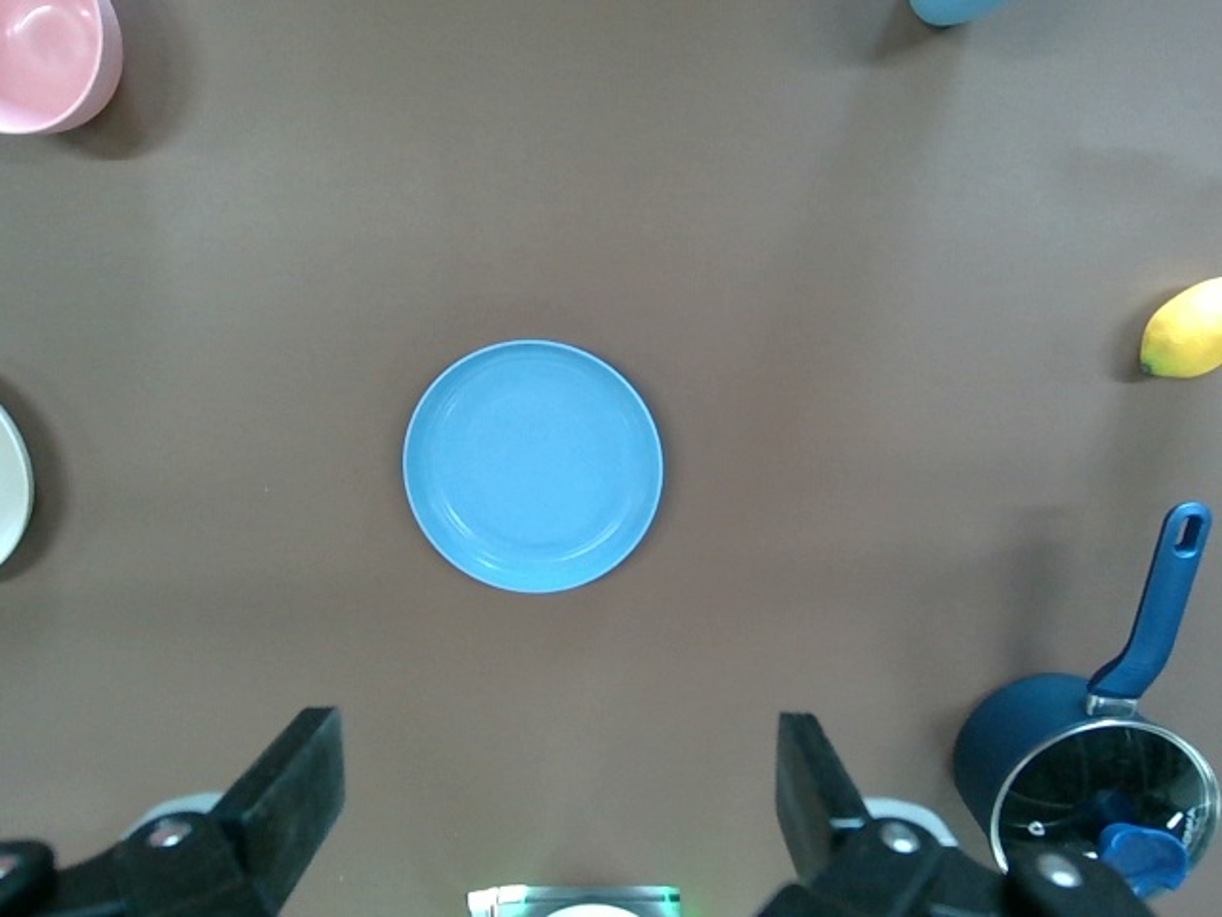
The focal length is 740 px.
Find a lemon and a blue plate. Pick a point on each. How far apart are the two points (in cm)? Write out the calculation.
Lemon: at (1180, 342), depth ≈ 52.8 cm
Blue plate: at (531, 449), depth ≈ 58.2 cm
Difference across the image ≈ 48.0 cm
Depth difference = 58.2 - 52.8 = 5.4 cm
Distance = sqrt(difference across the image^2 + depth difference^2) = sqrt(48.0^2 + 5.4^2) = 48.3 cm
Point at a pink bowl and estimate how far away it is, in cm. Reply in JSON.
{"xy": [62, 46], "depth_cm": 52.6}
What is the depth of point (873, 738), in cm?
63.9
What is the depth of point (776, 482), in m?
0.591
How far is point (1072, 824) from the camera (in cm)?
56.5
